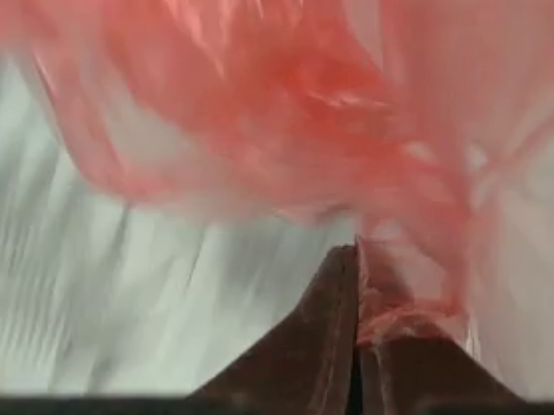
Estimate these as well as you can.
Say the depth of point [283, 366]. 9.0 centimeters
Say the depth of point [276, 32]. 36.9 centimeters
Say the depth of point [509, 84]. 37.2 centimeters
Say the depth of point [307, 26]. 37.0 centimeters
